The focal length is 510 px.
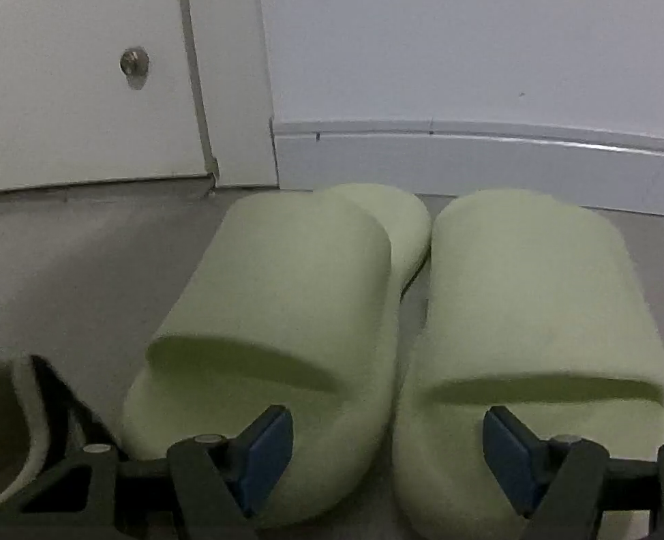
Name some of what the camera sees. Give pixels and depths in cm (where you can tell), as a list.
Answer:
- green slippers (390, 320)
- baseboard (526, 156): 41.2 cm

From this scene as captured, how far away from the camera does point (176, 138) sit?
0.491 m

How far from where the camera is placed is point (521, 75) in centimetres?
40.4

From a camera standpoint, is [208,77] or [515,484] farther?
[208,77]

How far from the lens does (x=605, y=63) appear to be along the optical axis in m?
0.375

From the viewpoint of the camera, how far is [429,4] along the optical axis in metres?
0.389

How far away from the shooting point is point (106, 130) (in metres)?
0.508

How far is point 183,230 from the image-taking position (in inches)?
15.02

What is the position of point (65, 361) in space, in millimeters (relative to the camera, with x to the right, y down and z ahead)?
(-152, 50, 256)

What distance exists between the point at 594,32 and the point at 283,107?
29.6cm

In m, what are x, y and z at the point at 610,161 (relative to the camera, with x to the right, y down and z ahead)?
(0.237, -0.095, 0.383)

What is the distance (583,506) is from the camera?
6.2 centimetres

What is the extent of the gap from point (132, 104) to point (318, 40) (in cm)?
20.7

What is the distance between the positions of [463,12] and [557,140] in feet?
0.468

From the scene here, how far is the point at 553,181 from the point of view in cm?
40.1

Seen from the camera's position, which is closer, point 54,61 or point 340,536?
point 340,536

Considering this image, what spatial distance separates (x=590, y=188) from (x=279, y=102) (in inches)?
11.64

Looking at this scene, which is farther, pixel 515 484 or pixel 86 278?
pixel 86 278
